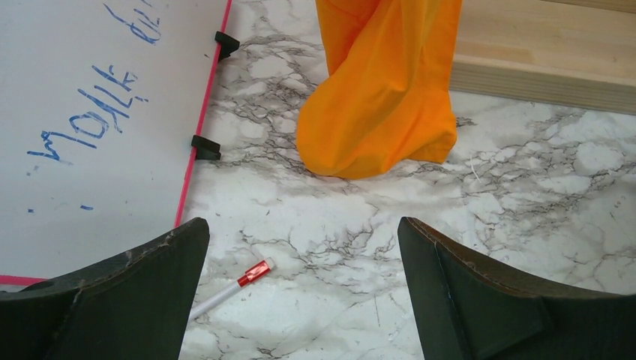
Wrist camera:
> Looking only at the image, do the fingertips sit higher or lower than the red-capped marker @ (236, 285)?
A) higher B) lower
A
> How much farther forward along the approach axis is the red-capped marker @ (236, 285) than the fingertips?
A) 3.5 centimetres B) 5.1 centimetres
B
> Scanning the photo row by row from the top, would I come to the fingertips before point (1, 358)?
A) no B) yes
B
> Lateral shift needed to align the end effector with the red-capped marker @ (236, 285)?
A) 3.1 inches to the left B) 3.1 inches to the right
A
